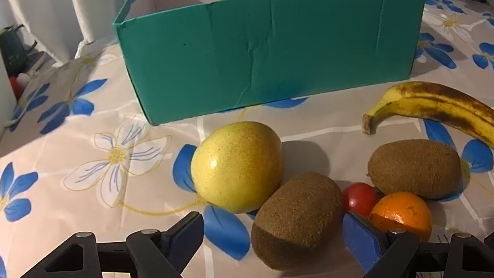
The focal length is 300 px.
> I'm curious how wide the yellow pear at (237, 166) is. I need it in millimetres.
64 millimetres
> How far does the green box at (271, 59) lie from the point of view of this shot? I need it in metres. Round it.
0.25 metres
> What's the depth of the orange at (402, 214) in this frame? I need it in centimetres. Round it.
16 centimetres
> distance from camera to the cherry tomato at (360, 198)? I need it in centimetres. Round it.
19 centimetres
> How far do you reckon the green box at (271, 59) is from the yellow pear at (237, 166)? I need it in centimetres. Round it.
12 centimetres
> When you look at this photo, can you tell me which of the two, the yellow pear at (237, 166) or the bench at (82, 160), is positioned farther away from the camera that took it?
The bench
